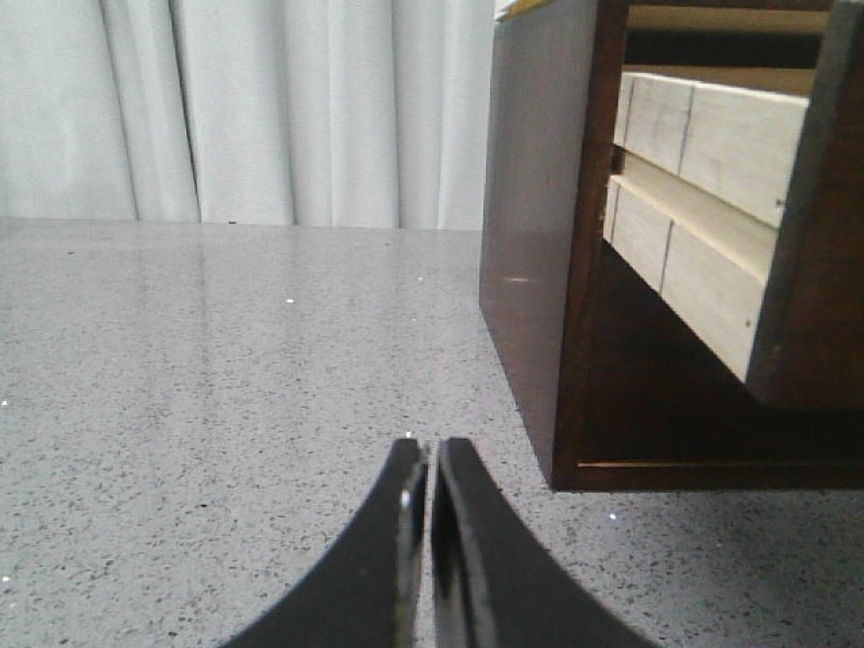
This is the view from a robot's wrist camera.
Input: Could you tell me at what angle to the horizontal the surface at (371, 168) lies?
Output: roughly 87°
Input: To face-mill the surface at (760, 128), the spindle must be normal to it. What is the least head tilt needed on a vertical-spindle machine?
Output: roughly 89°
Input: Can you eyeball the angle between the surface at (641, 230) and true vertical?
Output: roughly 1°
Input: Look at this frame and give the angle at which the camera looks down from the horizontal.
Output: roughly 21°
